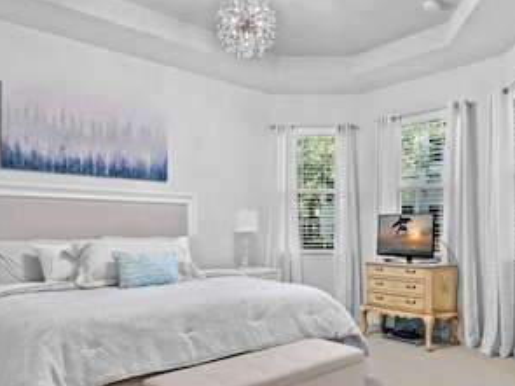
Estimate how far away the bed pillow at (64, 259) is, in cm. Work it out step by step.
Endpoints: (35, 244), (86, 244)
True size ≈ 35.6 cm
Size in the image = 86 − 35 = 51 px
Focal length ≈ 490 px
Distance = focal length × true size / size in the image = 490 × 35.6 / 51 = 342.0 cm
